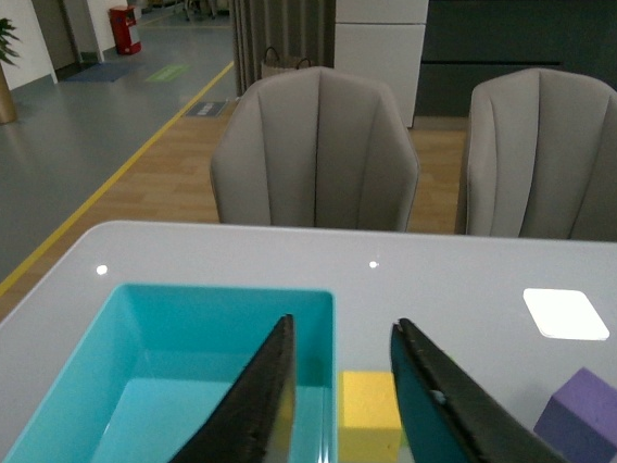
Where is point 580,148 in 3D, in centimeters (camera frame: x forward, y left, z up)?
(92.4, -57.6, 17.6)

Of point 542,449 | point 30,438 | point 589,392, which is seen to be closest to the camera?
point 542,449

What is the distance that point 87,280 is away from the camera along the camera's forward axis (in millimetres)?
652

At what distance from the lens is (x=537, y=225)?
980 millimetres

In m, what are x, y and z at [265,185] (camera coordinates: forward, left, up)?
(0.968, 0.096, 0.102)

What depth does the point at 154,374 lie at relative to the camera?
0.486 meters

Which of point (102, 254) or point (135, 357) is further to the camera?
point (102, 254)

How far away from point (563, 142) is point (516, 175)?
4.55 inches

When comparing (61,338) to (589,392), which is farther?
(61,338)

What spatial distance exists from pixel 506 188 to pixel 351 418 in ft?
2.414

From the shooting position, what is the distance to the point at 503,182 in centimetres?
93.4

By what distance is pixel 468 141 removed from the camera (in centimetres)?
92.1

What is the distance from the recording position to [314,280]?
2.159 feet

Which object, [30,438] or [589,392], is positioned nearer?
[30,438]

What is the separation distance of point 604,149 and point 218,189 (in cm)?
82.2

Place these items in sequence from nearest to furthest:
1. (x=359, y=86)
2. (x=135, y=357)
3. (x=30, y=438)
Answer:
1. (x=30, y=438)
2. (x=135, y=357)
3. (x=359, y=86)

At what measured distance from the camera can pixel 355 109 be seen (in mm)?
907

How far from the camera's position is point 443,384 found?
7.4 cm

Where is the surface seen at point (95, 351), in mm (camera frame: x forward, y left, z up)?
(413, 208, -117)

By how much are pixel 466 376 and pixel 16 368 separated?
589mm

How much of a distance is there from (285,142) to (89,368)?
641mm

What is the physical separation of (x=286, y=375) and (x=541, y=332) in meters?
0.588

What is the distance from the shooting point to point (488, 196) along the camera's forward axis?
914 mm
